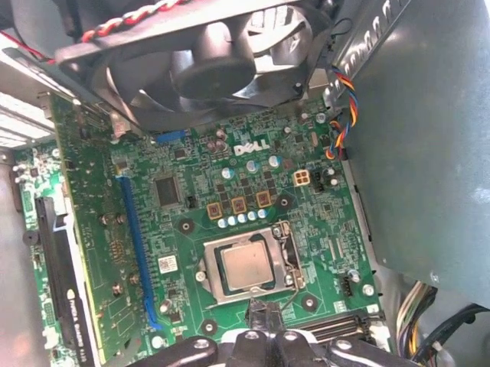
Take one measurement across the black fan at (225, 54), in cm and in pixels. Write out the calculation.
Real size: about 9.2 cm
Edge pixels: (91, 89), (329, 29)
Apparent size = sqrt((329 - 91)^2 + (89 - 29)^2) = 245 px
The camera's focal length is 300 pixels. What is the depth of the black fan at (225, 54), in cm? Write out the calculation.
Depth = focal length * real size / apparent size = 300 * 9.2 / 245 = 11.3 cm
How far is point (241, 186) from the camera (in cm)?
22.9
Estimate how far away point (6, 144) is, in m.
0.217
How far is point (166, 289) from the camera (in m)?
0.224
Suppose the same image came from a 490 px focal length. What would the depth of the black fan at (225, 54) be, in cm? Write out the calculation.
Depth = focal length * real size / apparent size = 490 * 9.2 / 245 = 18.4 cm
